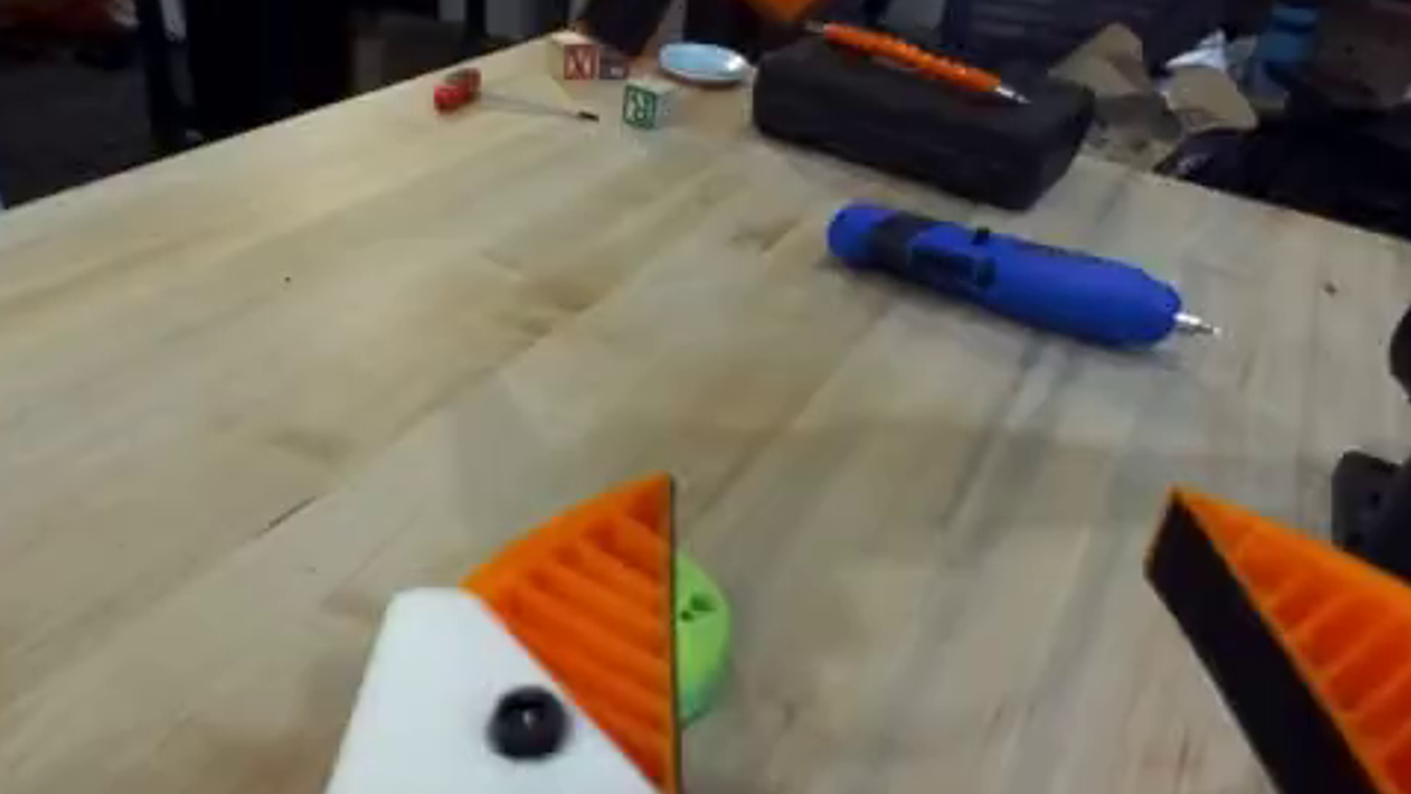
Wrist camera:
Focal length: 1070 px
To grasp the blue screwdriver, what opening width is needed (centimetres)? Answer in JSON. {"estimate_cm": 4.3}
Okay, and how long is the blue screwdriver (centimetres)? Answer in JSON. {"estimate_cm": 23.6}
